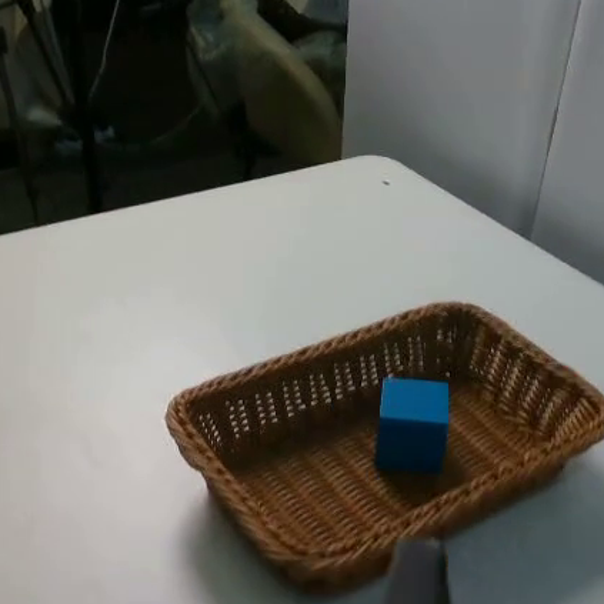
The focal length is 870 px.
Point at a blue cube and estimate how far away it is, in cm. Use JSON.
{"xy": [413, 429], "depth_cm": 62.9}
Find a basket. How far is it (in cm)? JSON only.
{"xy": [280, 431], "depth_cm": 67.6}
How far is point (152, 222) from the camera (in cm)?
94.9
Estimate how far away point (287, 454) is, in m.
0.662
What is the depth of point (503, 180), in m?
1.089
